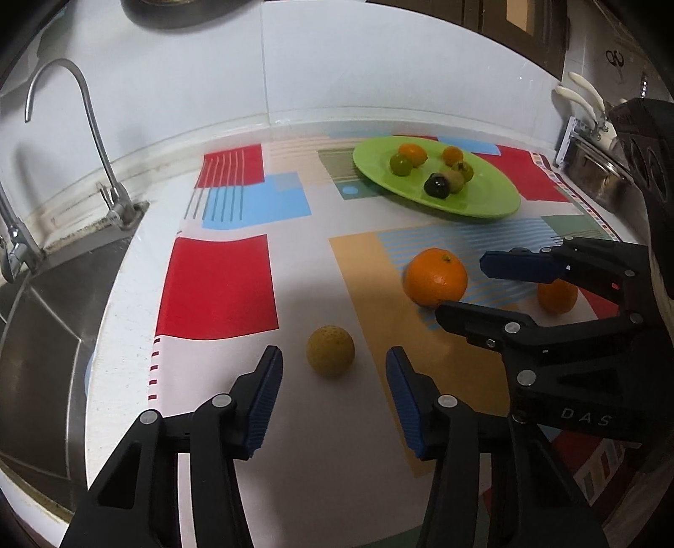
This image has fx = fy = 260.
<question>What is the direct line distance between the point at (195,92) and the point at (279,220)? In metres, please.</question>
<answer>0.254 m</answer>
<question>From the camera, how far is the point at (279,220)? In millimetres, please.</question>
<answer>227 mm</answer>
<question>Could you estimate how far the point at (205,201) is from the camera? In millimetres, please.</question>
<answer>238 mm</answer>
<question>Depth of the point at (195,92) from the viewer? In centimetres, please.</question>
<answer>24.5 cm</answer>
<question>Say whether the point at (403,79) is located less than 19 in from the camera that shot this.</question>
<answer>Yes</answer>
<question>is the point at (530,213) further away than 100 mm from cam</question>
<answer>Yes</answer>
